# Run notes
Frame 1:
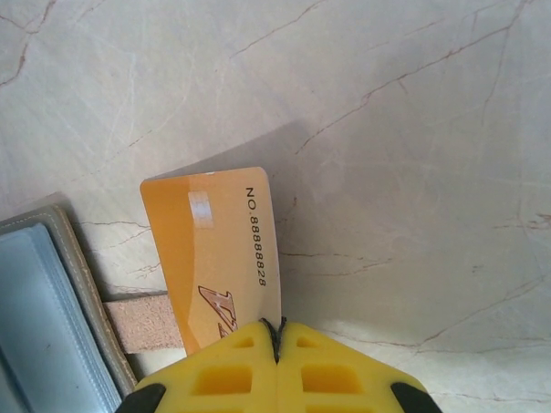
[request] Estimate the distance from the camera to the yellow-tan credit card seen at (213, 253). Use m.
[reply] About 0.101m
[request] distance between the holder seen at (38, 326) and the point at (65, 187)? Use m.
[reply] About 0.062m
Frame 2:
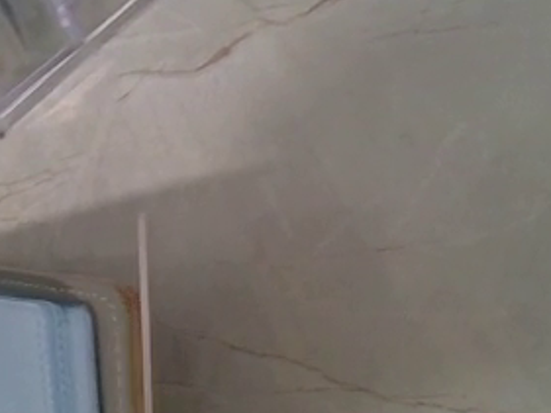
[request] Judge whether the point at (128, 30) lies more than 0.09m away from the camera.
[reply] Yes
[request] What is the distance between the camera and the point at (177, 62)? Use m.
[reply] About 0.163m
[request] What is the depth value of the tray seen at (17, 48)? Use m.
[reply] About 0.173m
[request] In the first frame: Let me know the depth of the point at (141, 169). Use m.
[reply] About 0.113m
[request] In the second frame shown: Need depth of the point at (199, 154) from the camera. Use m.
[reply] About 0.161m
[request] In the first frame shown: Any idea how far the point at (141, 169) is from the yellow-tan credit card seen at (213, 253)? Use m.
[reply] About 0.037m
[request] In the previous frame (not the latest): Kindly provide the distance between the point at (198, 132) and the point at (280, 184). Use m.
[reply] About 0.028m
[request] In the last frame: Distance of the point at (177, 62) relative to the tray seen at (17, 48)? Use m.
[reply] About 0.040m
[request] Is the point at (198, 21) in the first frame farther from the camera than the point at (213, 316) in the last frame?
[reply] No
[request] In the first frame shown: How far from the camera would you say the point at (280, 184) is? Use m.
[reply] About 0.096m
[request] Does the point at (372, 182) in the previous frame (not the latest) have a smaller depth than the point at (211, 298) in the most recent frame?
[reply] Yes
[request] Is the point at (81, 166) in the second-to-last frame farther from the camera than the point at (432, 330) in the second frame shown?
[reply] No
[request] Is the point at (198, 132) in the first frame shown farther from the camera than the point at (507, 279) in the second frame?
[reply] No
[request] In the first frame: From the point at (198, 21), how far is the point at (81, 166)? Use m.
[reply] About 0.066m
